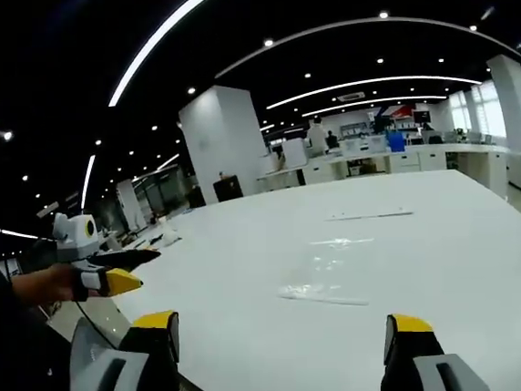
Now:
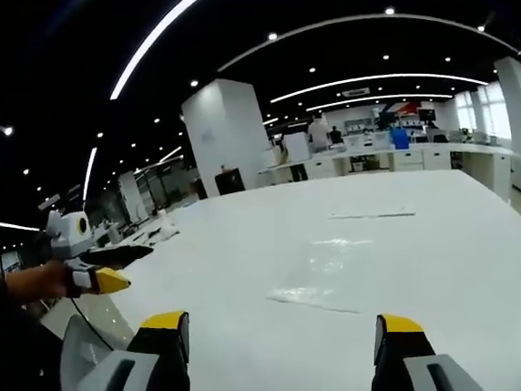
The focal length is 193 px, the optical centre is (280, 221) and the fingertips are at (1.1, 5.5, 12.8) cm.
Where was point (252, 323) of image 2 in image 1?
[259, 319]
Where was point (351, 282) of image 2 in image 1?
[354, 279]
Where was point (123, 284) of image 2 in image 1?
[135, 284]
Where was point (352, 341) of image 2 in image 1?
[359, 333]
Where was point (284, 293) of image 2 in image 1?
[290, 290]
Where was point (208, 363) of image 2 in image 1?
[214, 359]
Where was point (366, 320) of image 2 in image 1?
[371, 313]
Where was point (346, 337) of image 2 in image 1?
[353, 330]
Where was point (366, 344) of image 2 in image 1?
[374, 339]
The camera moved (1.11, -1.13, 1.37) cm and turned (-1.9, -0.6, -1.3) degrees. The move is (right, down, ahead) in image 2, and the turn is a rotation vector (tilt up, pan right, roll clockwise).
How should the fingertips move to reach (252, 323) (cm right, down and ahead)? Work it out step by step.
Same point in image 1: (259, 319)
Lens distortion: large, but it has little effect on this depth
With the camera's turn undone = (259, 319) rotated by (1.9, 0.6, 1.3) degrees = (259, 311)
Parallax in y = 311 - 323 = -12 px
Pixels from centre = 311 - 221 = 90 px
Depth = (focal length × move down - pixels from centre × move ahead) / parallax = (193 × (-1.13) - 90 × 1.37) / (-12) = (-218.09 - 123.3) / (-12) = -341.39 / (-12) = 28.4 cm
Right of the camera ≈ -4.6 cm
Down from the camera ≈ 16.7 cm
From the fingertips = (right, down, depth) - fingertips = (-4.6, 16.7, 28.4) - (1.1, 5.5, 12.8) = (-5.7, 11.2, 15.6) cm
Between the fingers? no
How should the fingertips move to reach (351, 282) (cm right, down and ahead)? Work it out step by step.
Same point in image 1: (354, 279)
Lens distortion: small
With the camera's turn undone = (354, 279) rotated by (1.9, 0.6, 1.3) degrees = (354, 274)
Parallax in y = 274 - 282 = -8 px, too small to triangulate
Depth ≈ 32.3 cm
Right of the camera ≈ 12.9 cm
Down from the camera ≈ 11.2 cm
From the fingertips = (right, down, depth) - fingertips = (12.9, 11.2, 32.3) - (1.1, 5.5, 12.8) = (11.8, 5.7, 19.5) cm
Between the fingers? no
